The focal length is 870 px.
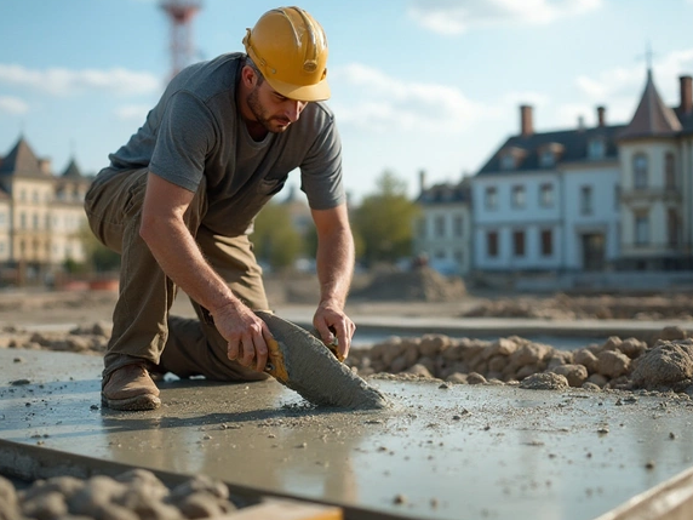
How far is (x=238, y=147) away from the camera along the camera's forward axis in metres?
3.35

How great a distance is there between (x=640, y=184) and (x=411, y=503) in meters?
35.3

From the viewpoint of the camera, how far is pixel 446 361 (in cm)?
530

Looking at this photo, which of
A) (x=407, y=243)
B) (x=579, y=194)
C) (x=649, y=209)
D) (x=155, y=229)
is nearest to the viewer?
(x=155, y=229)

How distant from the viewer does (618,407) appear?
2.92 meters

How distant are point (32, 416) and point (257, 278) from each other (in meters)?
1.41

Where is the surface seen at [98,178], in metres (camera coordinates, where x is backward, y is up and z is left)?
(-3.74, 0.35, 1.07)

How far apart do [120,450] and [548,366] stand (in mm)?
2780

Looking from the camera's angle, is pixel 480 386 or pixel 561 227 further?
pixel 561 227

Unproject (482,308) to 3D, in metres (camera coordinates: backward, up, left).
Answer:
(-14.42, -0.80, -2.26)

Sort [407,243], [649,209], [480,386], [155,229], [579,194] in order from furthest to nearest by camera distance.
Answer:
[407,243], [579,194], [649,209], [480,386], [155,229]

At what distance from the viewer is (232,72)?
10.6 ft

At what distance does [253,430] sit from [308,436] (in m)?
0.21

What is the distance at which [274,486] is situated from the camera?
1876mm

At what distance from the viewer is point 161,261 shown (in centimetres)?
298

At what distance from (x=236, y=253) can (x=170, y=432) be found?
148 cm

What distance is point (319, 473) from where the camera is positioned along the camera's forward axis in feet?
6.58

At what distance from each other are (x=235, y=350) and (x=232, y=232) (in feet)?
3.71

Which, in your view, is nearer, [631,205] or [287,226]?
[631,205]

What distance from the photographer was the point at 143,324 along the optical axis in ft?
10.8

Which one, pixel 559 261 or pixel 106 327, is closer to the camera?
pixel 106 327

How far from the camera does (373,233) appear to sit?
53928 millimetres

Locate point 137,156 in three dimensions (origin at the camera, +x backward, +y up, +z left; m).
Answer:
(-3.60, 0.43, 0.87)
